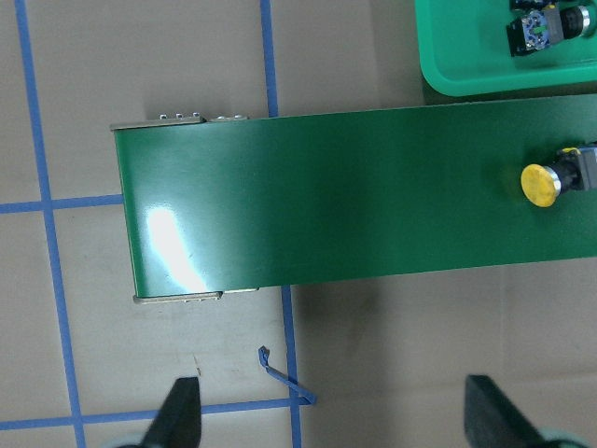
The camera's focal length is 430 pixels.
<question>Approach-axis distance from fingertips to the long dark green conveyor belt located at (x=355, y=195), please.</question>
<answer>23.0 cm</answer>
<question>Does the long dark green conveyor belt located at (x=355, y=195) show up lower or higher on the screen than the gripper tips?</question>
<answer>higher</answer>
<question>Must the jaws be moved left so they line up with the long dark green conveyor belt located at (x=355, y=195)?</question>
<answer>no</answer>
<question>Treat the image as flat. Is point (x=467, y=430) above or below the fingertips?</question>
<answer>below</answer>
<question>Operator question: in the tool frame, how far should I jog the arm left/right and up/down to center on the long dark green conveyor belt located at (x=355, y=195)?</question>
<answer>right: 3.6 cm, up: 6.1 cm</answer>
